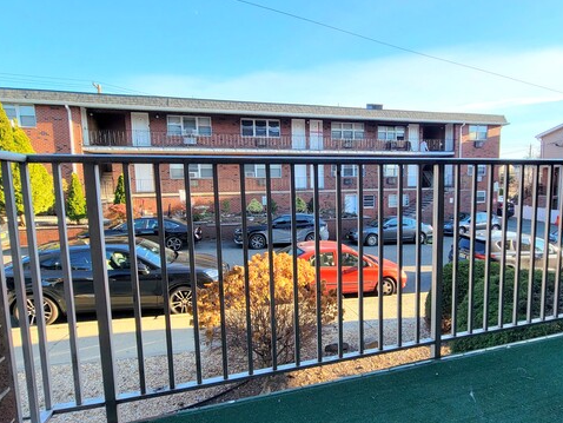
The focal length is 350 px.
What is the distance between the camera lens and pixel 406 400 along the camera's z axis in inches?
57.8

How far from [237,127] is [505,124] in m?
14.8

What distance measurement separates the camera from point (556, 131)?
16708 mm

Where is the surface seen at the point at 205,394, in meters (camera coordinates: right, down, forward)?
(-0.70, 1.75, 3.45)

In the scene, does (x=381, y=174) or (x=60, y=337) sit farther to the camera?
(x=60, y=337)

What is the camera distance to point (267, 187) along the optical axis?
1511 millimetres

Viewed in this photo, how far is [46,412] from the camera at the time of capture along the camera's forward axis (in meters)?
1.40

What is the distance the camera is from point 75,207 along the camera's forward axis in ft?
42.2

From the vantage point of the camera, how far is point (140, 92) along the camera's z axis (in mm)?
17457

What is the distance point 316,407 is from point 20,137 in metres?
15.0

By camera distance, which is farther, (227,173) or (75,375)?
(227,173)

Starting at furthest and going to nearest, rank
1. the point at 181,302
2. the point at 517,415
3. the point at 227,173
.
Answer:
the point at 227,173 → the point at 181,302 → the point at 517,415

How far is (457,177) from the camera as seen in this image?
64.6 inches

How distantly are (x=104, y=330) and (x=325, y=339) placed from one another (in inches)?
134

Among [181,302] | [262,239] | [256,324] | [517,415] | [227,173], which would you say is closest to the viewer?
[517,415]

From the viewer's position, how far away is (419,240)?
5.59 ft

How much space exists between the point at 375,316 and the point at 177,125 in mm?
14429

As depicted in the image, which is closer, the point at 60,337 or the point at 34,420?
the point at 34,420

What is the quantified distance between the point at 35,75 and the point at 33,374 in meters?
19.4

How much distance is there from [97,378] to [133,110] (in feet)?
48.6

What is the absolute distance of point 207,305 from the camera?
304 centimetres

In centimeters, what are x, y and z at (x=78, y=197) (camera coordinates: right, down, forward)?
(-697, -47, 1325)

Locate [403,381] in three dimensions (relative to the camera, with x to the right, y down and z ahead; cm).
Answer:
(58, 81, 161)
